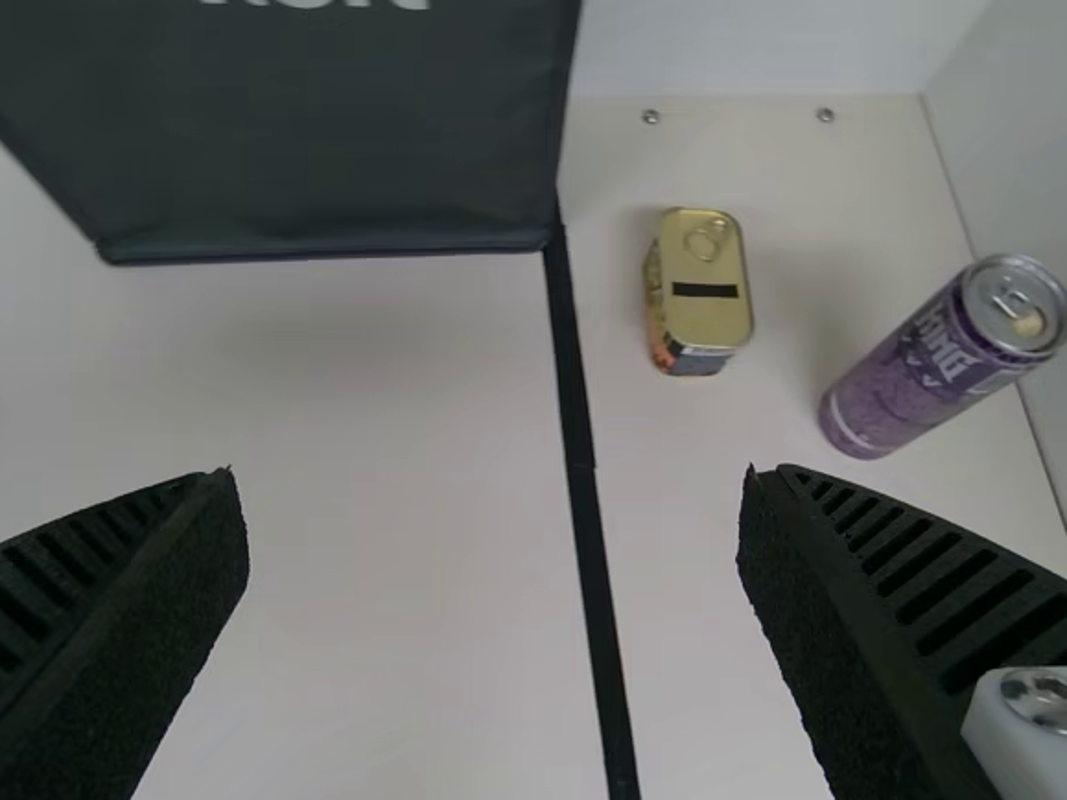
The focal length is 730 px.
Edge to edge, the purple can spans 5.5 cm.
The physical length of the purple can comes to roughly 15.4 cm.
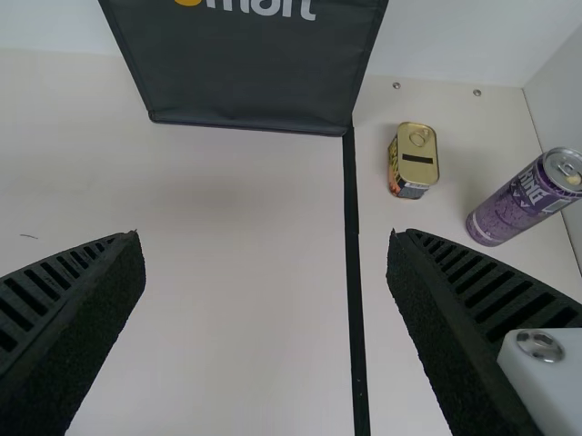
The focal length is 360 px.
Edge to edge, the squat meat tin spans 6.5 cm.
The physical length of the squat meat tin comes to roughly 10.8 cm.
